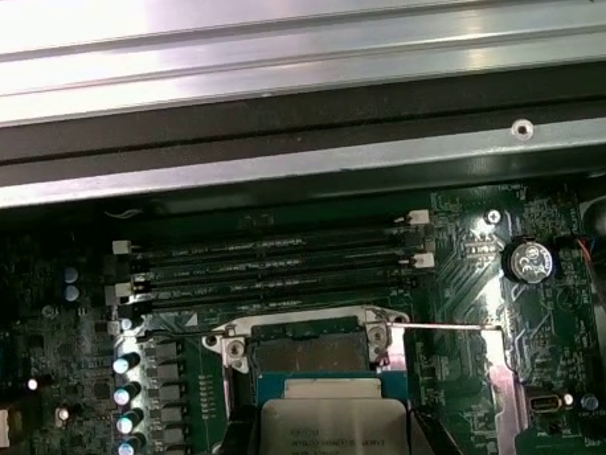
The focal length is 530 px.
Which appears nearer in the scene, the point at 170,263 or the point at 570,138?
the point at 570,138

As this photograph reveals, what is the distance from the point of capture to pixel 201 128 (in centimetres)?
11.5

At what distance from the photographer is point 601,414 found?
0.841 ft

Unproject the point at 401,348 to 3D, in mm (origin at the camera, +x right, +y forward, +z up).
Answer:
(47, 254, -58)

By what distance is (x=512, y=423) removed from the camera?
0.678 ft

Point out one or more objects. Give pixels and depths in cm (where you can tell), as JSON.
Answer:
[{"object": "thin wire locking lever", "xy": [443, 326]}, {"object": "case wall", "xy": [273, 156], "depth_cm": 11.5}, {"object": "cpu cover", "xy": [502, 380], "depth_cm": 20.9}]

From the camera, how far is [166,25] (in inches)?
11.67

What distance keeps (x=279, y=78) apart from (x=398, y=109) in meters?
0.192

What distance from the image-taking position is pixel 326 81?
0.962ft

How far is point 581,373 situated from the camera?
0.259 m

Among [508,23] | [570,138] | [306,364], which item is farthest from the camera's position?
[508,23]

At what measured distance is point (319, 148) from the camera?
0.115 m

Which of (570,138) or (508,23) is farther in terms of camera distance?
(508,23)

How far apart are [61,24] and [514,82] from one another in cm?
27.6

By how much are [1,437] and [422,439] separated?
19.8 centimetres

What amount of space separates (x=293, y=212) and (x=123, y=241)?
83mm

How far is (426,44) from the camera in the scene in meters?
0.293

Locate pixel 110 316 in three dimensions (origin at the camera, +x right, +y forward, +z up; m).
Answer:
(-0.097, 0.264, -0.045)
